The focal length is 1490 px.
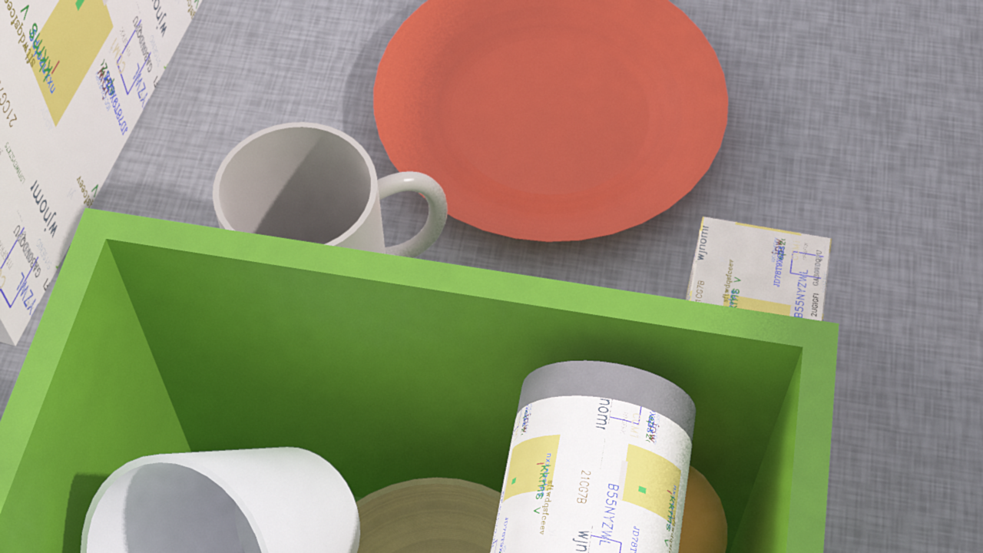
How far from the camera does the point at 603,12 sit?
3.041ft

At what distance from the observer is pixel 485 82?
90.8 cm

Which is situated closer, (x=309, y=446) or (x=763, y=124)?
(x=309, y=446)

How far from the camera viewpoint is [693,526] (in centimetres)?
60.8

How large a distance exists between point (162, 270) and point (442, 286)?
117 mm

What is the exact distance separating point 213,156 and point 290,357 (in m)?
0.27

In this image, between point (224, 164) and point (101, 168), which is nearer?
point (224, 164)

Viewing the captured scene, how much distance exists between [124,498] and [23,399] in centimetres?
6.3

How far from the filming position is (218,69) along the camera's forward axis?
919mm

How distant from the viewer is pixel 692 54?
2.955 ft

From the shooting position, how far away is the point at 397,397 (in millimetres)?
660

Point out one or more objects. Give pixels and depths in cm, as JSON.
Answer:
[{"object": "plate", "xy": [552, 110], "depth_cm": 89.6}]

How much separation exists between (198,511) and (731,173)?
39.6 centimetres

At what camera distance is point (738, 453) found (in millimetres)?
646

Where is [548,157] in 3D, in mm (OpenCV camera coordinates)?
(34, -70, 878)

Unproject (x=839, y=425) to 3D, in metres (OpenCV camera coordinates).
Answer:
(0.184, 0.079, 0.789)

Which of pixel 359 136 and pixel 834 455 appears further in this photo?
pixel 359 136

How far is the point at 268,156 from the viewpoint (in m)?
0.77
